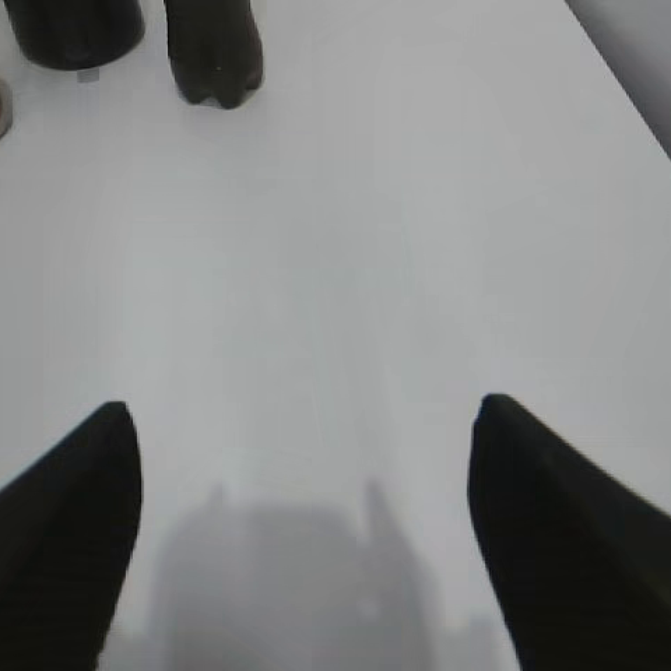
From the end effector's own viewpoint, up or down to point at the black mug at x=62, y=34?
Answer:
Up.
For the black mug at x=62, y=34, what's the left/right correction for the gripper in cm?
Answer:
Left: 15.0 centimetres.
How far forward is the black mug at x=62, y=34, measured from the fingertips along where the gripper points in cm?
Answer:
37.9 centimetres.
